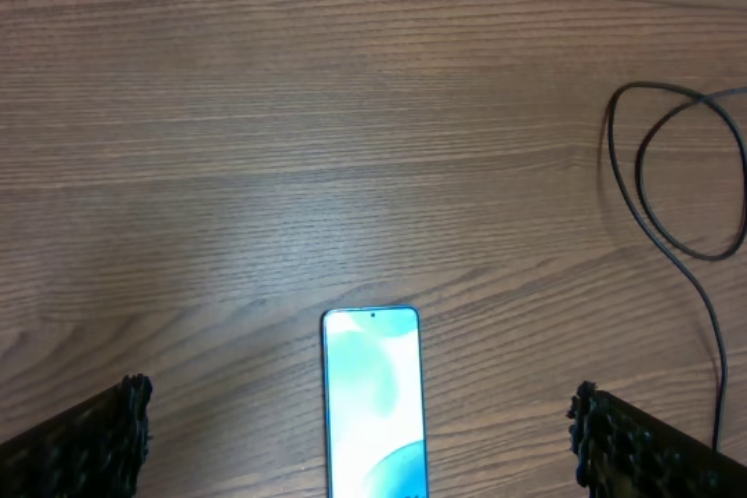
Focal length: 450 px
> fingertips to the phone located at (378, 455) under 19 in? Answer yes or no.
yes
